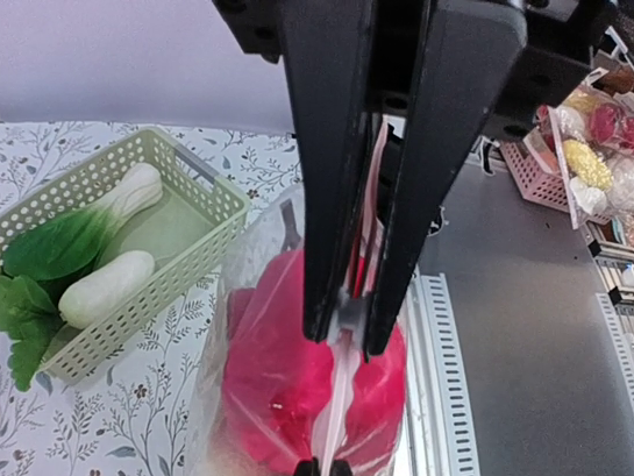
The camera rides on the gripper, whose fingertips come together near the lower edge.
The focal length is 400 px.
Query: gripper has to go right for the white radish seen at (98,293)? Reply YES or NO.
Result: NO
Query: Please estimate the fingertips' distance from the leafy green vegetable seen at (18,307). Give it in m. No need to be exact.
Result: 0.35m
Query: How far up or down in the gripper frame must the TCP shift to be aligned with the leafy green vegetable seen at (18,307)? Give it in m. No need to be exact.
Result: down: 0.07m
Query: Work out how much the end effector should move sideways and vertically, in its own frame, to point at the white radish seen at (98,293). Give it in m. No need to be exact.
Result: left: 0.22m, down: 0.08m
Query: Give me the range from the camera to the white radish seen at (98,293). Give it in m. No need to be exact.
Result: 0.36m
